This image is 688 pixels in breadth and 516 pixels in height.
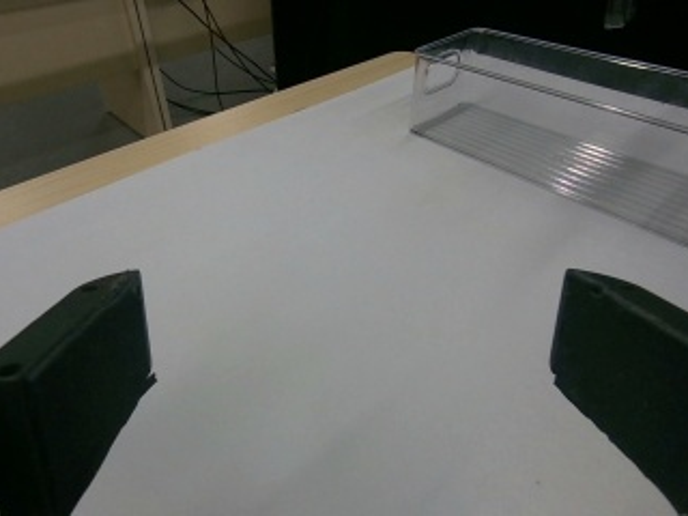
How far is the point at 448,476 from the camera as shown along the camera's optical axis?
20.3 centimetres

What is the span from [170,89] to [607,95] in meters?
2.091

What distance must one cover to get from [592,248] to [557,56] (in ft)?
0.587

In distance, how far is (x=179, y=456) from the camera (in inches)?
7.99

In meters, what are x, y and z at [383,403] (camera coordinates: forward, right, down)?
(0.229, 0.019, 0.071)

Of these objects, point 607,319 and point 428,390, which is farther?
point 428,390

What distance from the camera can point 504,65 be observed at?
0.426 meters

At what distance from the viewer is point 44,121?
1.935 metres

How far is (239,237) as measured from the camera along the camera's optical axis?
32.4cm

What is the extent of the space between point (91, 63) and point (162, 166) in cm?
134.7

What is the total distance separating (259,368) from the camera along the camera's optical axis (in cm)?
24.1

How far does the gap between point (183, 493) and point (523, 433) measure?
0.154 meters

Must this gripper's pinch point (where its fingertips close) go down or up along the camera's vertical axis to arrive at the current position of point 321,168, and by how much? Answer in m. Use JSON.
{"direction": "up", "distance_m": 0.082}

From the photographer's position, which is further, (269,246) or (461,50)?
(461,50)

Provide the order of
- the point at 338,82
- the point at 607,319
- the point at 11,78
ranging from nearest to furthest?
the point at 607,319
the point at 338,82
the point at 11,78

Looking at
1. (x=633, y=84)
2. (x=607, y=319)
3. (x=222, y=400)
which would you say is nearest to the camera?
(x=607, y=319)

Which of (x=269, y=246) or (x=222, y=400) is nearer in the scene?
(x=222, y=400)

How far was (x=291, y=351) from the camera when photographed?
25.0 centimetres

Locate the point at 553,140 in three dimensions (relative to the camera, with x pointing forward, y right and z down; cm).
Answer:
(41.4, 18.0, -10.1)

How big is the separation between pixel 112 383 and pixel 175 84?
7.632ft

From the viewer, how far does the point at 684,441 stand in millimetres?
70

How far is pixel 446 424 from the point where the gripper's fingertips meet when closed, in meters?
0.138

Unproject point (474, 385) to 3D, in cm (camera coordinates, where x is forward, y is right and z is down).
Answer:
(23.8, 6.5, 6.4)

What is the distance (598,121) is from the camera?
13.96 inches

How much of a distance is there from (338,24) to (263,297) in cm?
135.2

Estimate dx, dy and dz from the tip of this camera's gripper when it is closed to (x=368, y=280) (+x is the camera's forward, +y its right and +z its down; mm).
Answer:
(181, 12, 8)

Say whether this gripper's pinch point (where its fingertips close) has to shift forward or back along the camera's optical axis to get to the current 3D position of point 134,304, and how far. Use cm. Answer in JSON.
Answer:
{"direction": "back", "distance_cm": 3.0}
